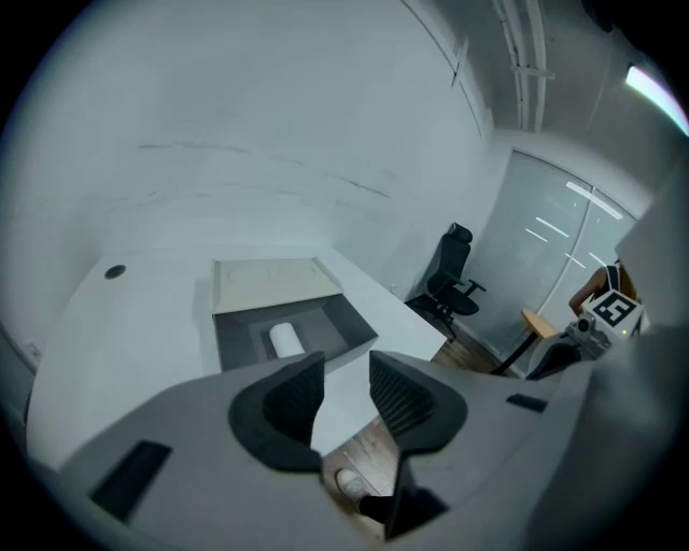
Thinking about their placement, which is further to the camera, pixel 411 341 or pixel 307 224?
pixel 307 224

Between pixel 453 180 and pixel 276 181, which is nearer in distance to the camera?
pixel 276 181

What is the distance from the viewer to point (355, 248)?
83.7 cm

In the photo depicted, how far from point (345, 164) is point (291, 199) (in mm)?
247

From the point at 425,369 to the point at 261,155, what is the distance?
567mm

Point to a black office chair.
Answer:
(453, 273)

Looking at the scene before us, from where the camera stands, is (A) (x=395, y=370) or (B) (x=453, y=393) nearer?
(B) (x=453, y=393)

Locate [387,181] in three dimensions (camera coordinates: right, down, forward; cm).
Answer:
(19.4, -45.4, 70.6)

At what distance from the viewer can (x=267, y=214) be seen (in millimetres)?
480

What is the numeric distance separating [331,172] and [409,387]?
0.637 m

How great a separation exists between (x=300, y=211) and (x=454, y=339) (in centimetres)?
202.3

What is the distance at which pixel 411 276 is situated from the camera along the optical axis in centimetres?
156.9

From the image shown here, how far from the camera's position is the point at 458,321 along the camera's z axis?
1914 mm

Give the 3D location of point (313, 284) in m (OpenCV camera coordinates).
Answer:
(-0.064, 0.018, 0.308)

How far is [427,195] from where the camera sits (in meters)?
0.976

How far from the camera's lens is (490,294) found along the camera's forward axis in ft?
5.254

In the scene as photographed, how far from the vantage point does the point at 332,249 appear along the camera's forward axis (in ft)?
2.320

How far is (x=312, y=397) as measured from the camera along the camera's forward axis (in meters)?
0.089
